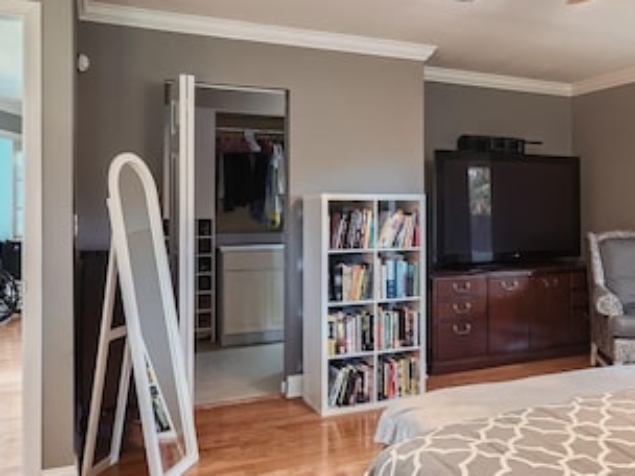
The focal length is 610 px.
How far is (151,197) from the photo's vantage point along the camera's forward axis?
3.07m

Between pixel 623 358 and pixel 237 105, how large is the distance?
12.1 feet

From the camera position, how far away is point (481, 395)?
217 cm

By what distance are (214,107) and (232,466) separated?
3.14 metres

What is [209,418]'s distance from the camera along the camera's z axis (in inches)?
149

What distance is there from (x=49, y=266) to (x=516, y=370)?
327cm

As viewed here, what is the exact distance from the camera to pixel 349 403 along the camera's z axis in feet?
12.4

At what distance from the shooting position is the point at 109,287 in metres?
3.01

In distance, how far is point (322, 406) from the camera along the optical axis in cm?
371

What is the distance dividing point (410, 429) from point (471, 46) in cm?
304

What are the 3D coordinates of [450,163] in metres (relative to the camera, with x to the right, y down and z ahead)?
(1.04, -0.58, 4.58)

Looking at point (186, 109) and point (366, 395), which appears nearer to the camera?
point (186, 109)

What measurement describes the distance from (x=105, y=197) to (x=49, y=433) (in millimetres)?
1404

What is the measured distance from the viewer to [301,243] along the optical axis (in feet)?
13.6

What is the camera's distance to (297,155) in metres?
4.02

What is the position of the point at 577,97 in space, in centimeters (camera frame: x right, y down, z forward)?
(243, -132, 530)

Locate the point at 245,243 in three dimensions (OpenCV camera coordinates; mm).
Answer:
(-655, 40, 6053)

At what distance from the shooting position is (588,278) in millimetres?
4819

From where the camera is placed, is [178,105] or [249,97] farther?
[249,97]

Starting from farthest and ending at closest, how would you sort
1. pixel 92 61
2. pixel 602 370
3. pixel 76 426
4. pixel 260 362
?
pixel 260 362 > pixel 92 61 > pixel 76 426 > pixel 602 370

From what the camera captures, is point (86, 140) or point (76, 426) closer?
point (76, 426)

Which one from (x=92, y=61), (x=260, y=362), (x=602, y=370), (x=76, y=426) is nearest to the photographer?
(x=602, y=370)

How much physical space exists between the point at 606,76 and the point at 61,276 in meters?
4.39
